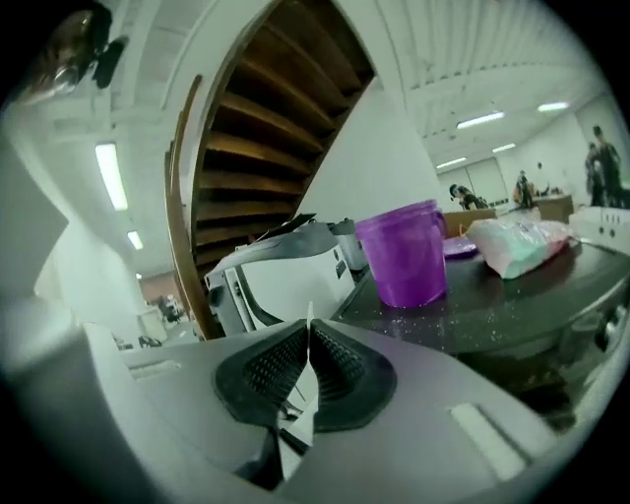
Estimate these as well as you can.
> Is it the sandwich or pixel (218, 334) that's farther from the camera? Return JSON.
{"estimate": null}
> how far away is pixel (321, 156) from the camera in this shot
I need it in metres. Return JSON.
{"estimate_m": 1.50}
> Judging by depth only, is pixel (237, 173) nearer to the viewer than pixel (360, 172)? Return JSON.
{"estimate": true}
